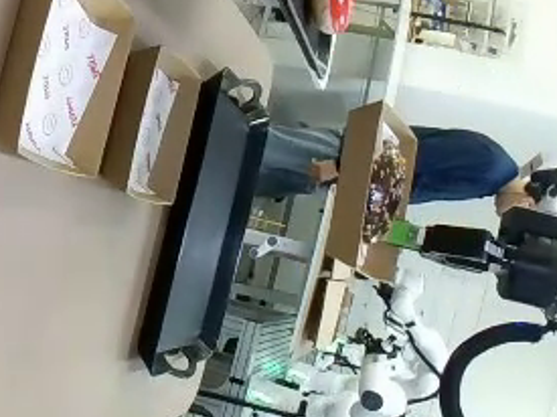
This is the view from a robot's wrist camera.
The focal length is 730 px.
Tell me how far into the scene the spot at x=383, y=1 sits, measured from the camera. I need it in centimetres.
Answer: 470.1 cm.
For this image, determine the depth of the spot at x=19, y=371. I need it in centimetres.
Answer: 58.6 cm.
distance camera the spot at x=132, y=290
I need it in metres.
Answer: 0.799 m.
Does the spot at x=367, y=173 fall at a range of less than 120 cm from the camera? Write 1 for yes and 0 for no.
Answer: 1
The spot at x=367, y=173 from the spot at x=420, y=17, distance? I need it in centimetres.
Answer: 461.3 cm.
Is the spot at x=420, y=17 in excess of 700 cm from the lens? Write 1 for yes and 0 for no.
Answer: 0
